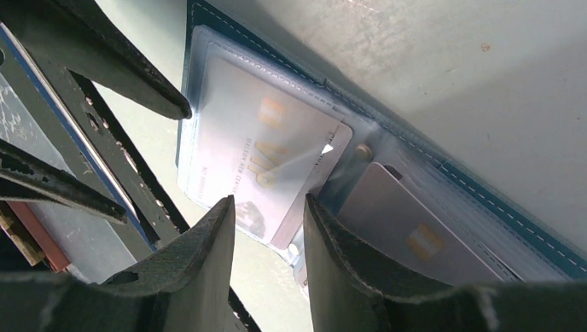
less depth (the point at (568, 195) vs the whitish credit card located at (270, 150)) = point at (568, 195)
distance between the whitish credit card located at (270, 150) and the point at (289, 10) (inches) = 1.9
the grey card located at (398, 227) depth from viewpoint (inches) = 4.5
